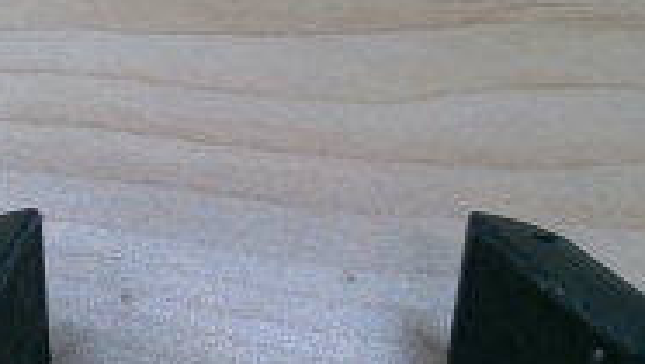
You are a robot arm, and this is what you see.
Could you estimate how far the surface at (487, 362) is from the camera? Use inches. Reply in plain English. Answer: Somewhere near 3.6 in.
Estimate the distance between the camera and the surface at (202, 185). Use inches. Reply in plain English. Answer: About 4.9 in from the camera.
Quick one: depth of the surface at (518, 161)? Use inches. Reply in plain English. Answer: 5.4 in.
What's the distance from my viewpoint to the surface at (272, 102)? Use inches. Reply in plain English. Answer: It's about 5.4 in away.
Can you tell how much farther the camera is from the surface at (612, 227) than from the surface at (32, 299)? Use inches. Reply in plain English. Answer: Close to 1.9 in.
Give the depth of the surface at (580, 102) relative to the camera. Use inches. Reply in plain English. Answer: That's 5.8 in.
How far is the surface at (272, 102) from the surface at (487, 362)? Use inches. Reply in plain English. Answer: I'd say 2.5 in.
